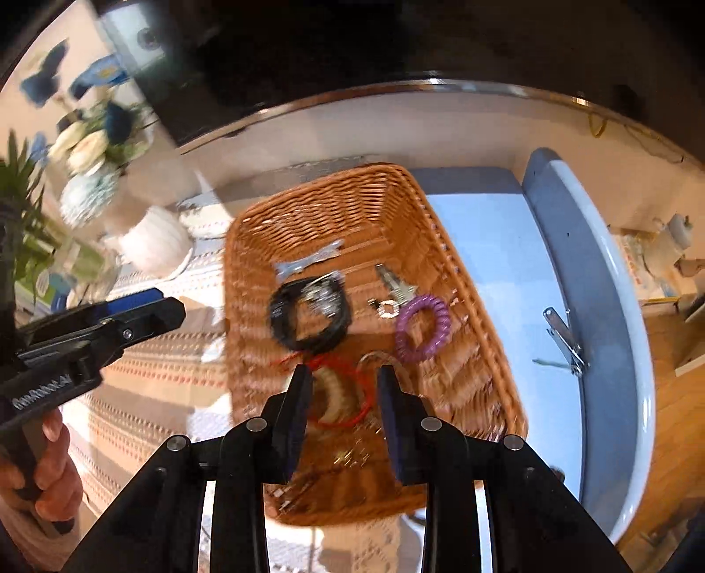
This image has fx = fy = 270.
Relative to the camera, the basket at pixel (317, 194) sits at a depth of 0.260 meters.
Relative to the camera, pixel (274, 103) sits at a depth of 0.159 meters.
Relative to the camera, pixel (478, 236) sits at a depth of 0.263 meters.
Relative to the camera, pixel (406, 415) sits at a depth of 0.085 meters.
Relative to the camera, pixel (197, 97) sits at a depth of 0.146 meters.
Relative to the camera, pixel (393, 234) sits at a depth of 0.266 meters.
